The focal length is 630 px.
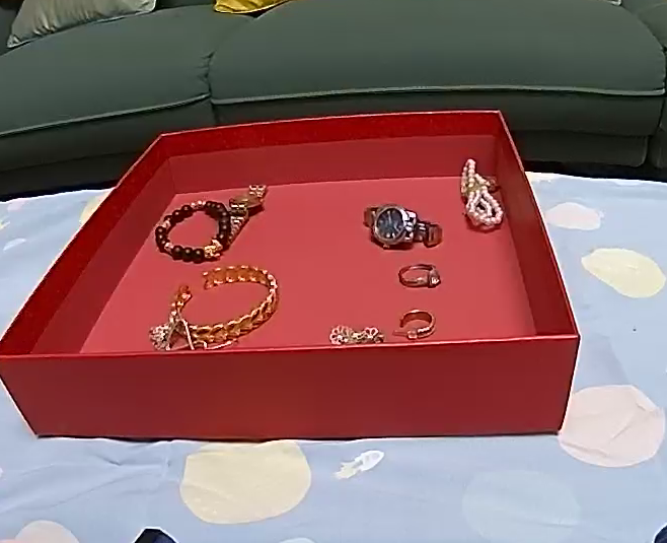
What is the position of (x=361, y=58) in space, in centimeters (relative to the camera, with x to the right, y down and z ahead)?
(3.5, -32.0, 89.8)

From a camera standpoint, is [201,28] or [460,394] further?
[201,28]

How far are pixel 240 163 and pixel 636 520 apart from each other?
344 millimetres

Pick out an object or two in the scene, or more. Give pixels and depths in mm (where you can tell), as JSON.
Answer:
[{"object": "dark bead bracelet", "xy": [193, 230]}, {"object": "red tray", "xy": [290, 393], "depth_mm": 232}, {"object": "gold bracelet", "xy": [238, 301]}, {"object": "watch", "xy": [396, 221], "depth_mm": 356}]

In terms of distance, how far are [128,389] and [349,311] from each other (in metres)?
0.123

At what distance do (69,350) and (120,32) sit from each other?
39.18 inches

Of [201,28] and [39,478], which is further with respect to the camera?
[201,28]

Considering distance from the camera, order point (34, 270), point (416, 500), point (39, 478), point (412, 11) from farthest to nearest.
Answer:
point (412, 11) > point (34, 270) > point (39, 478) > point (416, 500)

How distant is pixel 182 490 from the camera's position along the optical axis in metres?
0.234

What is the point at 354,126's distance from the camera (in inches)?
16.37

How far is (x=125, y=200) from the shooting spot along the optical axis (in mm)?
375

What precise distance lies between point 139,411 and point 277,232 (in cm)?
17.1

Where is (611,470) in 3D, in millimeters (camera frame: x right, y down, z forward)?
(106, 75, 213)

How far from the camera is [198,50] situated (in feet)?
3.231

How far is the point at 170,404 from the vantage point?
0.243m

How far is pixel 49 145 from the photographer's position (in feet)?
3.395

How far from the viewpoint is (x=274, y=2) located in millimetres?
1160

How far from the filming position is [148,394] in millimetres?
240
